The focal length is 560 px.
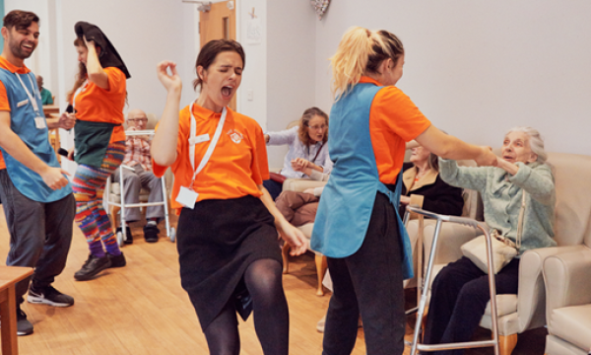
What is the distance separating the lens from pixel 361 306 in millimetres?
1837

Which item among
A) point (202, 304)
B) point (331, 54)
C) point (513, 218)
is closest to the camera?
point (202, 304)

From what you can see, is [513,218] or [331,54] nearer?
[513,218]

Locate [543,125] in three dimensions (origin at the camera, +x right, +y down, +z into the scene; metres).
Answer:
(1.41, -0.30, 3.20)

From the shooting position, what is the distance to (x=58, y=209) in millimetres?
3098

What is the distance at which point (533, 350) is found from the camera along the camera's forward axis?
2826mm

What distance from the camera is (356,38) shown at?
1827 mm

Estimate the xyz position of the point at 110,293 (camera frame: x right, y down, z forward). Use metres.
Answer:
(-1.19, 0.75, 3.62)

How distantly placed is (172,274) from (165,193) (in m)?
1.32

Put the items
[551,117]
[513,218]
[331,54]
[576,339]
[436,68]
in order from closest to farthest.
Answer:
[576,339] < [513,218] < [551,117] < [436,68] < [331,54]

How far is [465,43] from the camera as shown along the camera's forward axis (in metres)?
3.61

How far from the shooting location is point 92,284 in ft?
12.4

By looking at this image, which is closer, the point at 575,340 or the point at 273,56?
the point at 575,340

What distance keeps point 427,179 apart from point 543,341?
3.41ft

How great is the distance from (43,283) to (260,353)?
1.45m

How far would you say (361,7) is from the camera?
4449mm

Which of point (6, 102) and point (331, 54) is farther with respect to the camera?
point (331, 54)

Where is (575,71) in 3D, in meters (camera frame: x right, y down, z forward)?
(1.50, -0.57, 3.01)

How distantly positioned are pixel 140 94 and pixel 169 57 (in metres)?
0.56

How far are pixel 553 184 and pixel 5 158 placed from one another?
2629 mm

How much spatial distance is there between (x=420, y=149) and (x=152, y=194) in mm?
2813

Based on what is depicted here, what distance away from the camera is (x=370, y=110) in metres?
1.77

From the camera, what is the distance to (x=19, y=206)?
287cm
